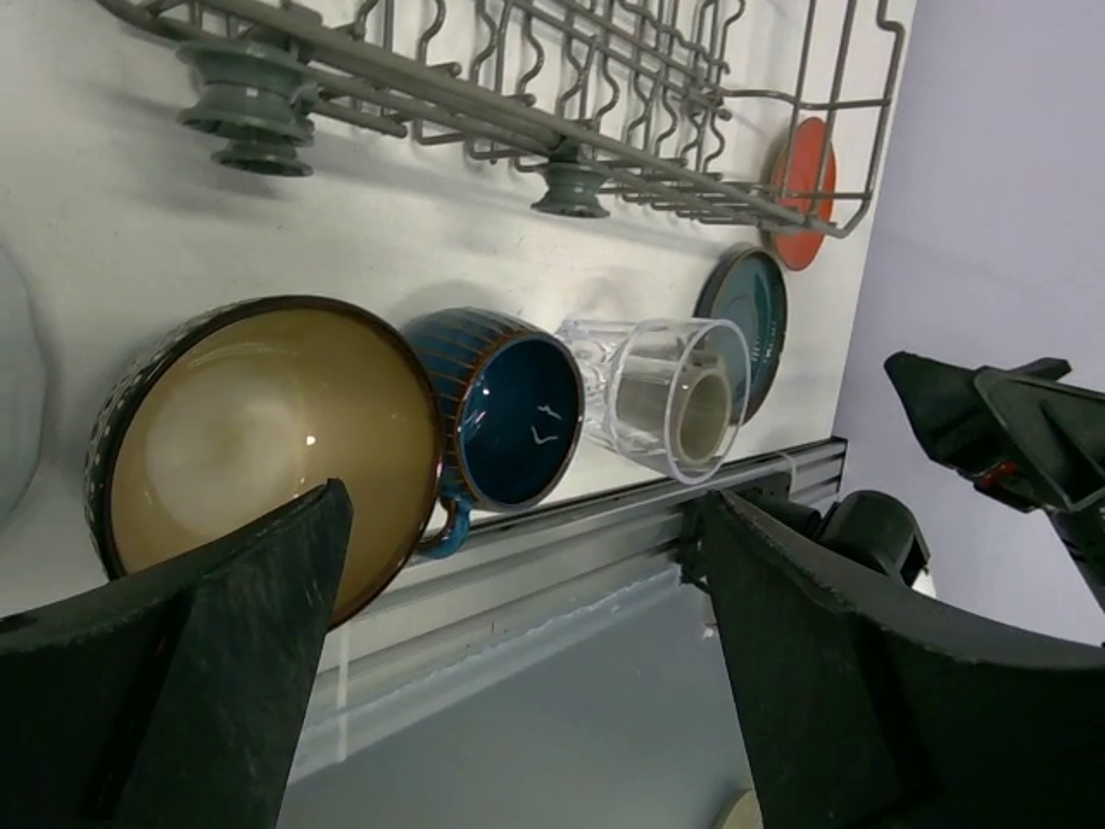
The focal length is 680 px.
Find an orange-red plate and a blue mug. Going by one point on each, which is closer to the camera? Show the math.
Orange-red plate: pixel (796, 249), depth ≈ 56.5 cm
Blue mug: pixel (505, 379), depth ≈ 32.0 cm
Comparison: 32.0 < 56.5
Closer: blue mug
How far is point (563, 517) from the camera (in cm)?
41.6
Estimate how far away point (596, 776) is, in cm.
51.8
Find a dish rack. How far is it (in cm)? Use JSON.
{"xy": [631, 120], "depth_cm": 37.8}
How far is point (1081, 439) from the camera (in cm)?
33.6
